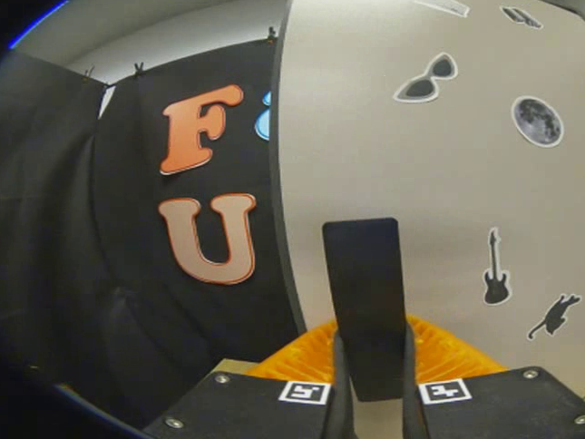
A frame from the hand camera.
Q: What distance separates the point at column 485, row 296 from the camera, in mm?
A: 156 mm.
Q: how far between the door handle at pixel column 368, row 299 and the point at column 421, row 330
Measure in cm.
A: 3.4 cm.
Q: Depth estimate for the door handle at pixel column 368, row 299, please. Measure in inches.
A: 4.7 in.
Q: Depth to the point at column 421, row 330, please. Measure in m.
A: 0.114 m.
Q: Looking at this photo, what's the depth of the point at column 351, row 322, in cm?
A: 12.0 cm.
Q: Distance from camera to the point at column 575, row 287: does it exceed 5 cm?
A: Yep.
